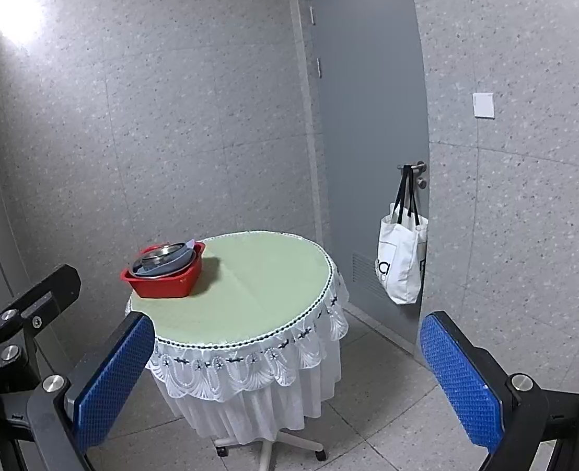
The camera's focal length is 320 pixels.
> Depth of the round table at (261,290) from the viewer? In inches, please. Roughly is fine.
The estimated depth of the round table at (261,290) from the camera is 32 inches.
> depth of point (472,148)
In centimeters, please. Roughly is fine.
The distance between the lens and point (472,148) is 103 centimeters.
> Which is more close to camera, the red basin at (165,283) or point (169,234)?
Weighing the red basin at (165,283) against point (169,234) for camera distance, the nearer is the red basin at (165,283).
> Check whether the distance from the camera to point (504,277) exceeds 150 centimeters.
No.
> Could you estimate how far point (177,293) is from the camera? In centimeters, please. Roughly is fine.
In camera coordinates, point (177,293) has a depth of 81 centimeters.
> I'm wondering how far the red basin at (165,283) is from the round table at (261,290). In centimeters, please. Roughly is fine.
The round table at (261,290) and the red basin at (165,283) sit about 25 centimeters from each other.
